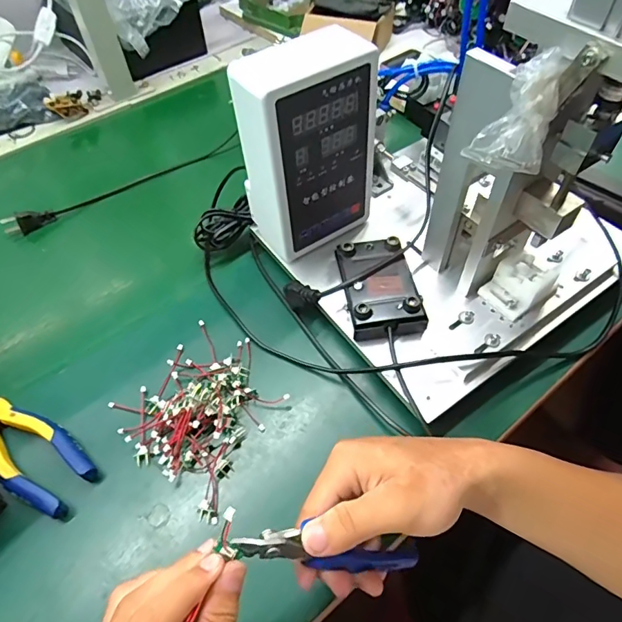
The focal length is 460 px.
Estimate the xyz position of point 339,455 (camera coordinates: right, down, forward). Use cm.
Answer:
(1.7, 8.7, 27.7)

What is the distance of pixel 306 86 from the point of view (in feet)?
1.120

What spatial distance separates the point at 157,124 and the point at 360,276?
60.8 cm

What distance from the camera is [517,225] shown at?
0.371 metres

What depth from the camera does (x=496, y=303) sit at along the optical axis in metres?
0.410

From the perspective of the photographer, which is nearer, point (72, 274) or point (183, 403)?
point (183, 403)

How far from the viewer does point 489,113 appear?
0.309 m

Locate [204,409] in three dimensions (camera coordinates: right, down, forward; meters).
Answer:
(-0.088, 0.081, 0.376)

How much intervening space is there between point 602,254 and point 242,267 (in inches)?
14.17

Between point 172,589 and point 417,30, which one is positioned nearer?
point 172,589

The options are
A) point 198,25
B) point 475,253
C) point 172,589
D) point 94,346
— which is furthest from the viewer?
point 198,25

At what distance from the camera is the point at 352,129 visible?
0.395 meters

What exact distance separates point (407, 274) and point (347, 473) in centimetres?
21.5

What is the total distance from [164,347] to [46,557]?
0.184m

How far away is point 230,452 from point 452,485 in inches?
7.42

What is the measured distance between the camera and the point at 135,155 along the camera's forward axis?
85.3 centimetres

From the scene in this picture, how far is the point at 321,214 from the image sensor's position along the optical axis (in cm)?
44.3

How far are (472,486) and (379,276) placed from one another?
0.678 ft

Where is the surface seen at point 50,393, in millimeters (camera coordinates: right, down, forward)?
(-240, 76, 422)

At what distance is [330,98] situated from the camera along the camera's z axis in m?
0.361

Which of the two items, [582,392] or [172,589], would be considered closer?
[172,589]

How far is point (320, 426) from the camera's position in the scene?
15.26 inches

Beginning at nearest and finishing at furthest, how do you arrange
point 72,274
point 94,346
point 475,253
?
point 475,253 < point 94,346 < point 72,274
